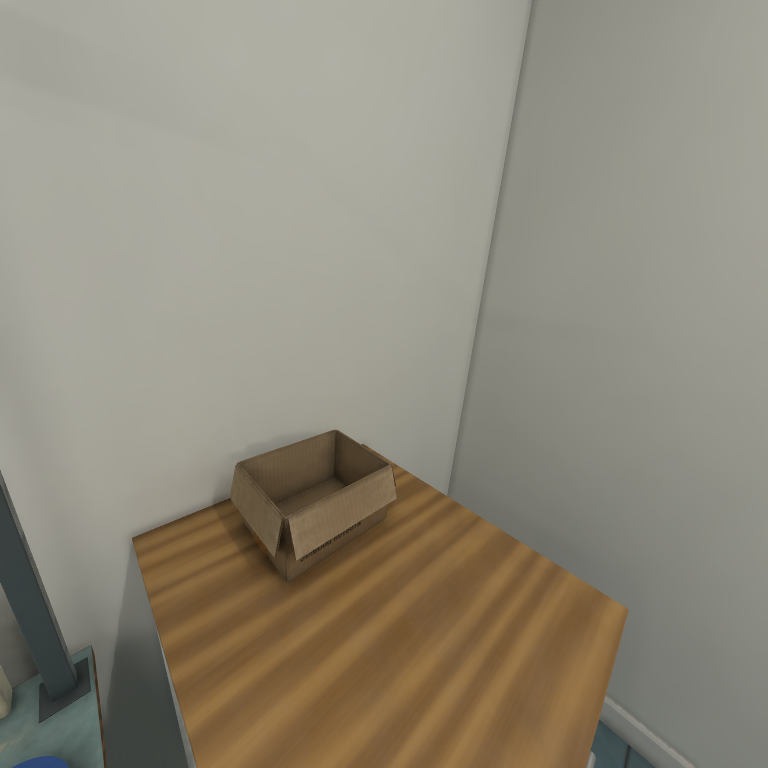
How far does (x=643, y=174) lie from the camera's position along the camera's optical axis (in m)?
0.75

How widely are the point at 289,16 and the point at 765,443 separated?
3.969ft

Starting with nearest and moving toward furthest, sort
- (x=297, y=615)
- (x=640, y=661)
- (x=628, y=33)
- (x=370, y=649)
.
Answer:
(x=370, y=649), (x=297, y=615), (x=628, y=33), (x=640, y=661)

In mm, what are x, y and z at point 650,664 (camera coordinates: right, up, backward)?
(781, -822, -923)

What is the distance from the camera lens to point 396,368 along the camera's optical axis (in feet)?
2.90

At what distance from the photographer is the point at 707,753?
863mm

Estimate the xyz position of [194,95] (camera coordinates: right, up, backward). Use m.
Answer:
(-0.255, 0.388, -0.424)

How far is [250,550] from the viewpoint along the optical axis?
0.52m

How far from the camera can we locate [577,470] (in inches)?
38.23

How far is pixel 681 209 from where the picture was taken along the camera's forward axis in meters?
0.71

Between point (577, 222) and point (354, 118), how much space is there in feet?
2.11

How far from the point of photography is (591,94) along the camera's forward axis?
79.0cm

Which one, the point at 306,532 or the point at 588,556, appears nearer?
the point at 306,532

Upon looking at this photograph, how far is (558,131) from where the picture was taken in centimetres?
85.2

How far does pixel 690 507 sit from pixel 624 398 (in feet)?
1.00

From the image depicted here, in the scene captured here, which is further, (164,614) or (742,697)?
(742,697)

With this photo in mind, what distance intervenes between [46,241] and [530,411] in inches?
44.79

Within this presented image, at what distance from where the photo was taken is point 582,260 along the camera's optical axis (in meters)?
0.87

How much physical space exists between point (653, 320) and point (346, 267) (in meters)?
0.76

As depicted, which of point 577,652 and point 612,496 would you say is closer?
point 577,652

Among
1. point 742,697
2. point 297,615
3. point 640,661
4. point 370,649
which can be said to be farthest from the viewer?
point 640,661

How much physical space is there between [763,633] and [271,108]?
149.9cm

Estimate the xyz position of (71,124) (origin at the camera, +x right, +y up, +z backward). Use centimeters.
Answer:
(-35.5, 29.5, -35.8)
